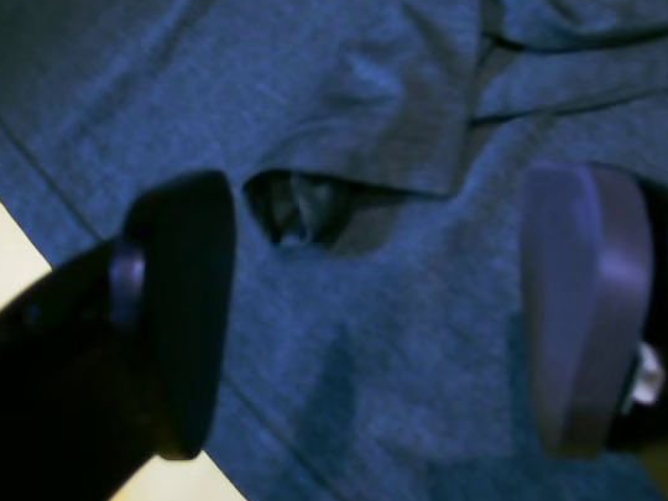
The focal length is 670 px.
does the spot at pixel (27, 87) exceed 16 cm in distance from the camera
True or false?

True

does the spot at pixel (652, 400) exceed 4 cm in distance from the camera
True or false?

True

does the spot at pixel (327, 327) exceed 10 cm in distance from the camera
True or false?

True

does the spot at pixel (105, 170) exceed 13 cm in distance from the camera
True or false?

True

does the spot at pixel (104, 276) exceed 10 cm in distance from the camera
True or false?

False

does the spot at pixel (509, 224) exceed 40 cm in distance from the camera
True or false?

False

